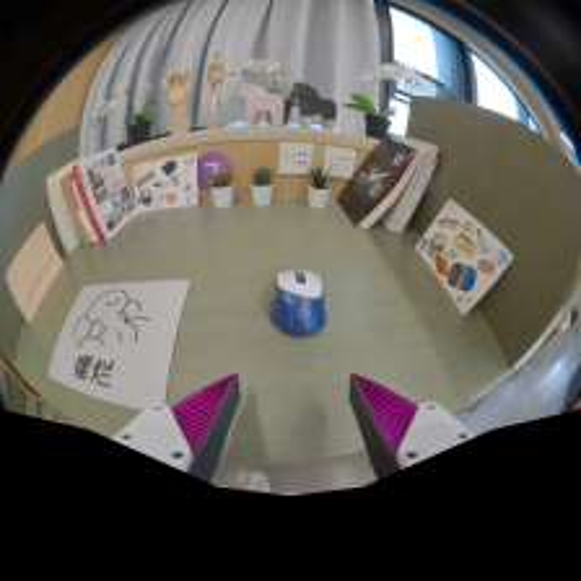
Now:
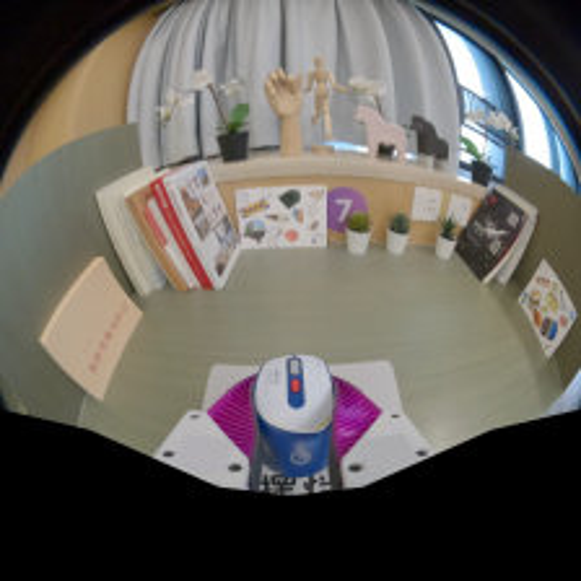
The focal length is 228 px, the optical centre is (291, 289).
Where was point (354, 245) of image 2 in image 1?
[218, 200]
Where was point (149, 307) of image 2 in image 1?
[69, 259]
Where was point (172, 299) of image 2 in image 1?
[81, 252]
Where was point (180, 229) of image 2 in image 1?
[85, 198]
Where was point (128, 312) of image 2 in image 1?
[54, 261]
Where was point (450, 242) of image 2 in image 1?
[321, 191]
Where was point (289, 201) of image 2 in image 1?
[168, 169]
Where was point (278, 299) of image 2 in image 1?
[139, 242]
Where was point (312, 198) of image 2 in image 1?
[185, 165]
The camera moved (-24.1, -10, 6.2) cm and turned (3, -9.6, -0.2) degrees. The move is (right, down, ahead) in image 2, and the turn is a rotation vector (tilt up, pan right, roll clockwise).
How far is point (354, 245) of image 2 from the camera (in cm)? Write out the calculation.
In image 1: (218, 200)
Lens distortion: too large to triangulate
Depth ≈ 50.2 cm
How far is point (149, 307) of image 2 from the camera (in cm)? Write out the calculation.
In image 1: (69, 259)
Lens distortion: too large to triangulate
Depth ≈ 40.9 cm
